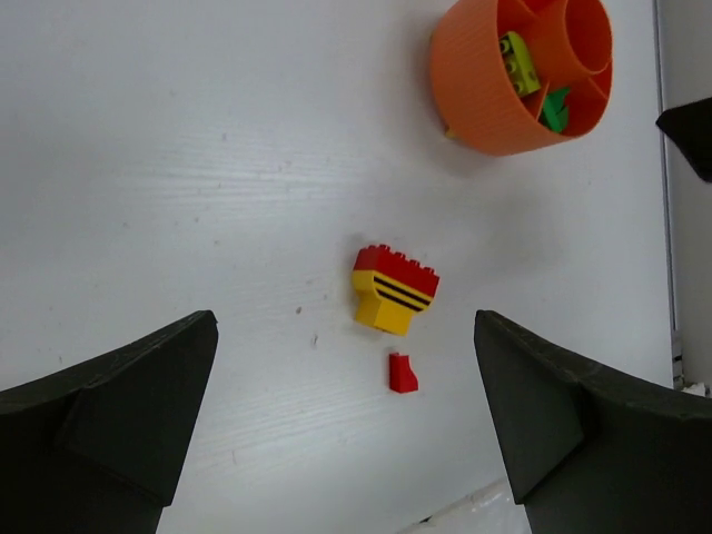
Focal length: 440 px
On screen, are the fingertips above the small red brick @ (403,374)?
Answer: yes
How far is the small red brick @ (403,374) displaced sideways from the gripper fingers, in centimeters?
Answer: right 4.3 centimetres
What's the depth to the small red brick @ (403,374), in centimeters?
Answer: around 36.7 centimetres
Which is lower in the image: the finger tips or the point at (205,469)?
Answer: the point at (205,469)
